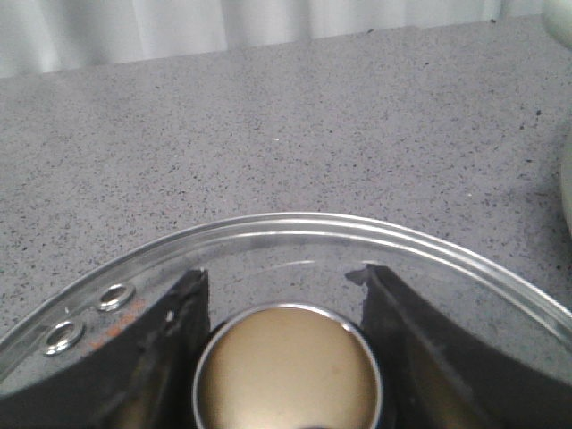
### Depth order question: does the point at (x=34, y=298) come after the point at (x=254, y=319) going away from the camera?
Yes

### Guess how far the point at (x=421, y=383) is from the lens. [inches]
3.1in

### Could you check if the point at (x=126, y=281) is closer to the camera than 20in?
Yes

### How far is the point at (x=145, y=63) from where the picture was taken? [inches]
19.3in

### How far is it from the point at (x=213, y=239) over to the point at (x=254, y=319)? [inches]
6.0in

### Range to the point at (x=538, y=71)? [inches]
14.3in

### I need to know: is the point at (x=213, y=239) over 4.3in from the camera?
Yes

